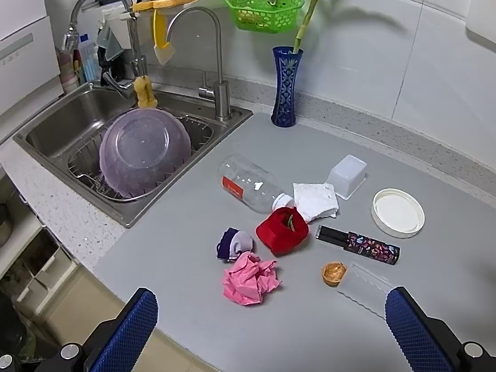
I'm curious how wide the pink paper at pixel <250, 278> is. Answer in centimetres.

Approximately 7 centimetres.

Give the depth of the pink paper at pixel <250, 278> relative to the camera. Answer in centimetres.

Approximately 31 centimetres.

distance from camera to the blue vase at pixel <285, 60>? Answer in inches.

Approximately 18 inches.

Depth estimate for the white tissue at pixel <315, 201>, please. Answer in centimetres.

Approximately 42 centimetres.

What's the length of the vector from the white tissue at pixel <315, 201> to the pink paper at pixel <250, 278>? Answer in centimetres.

Approximately 17 centimetres.

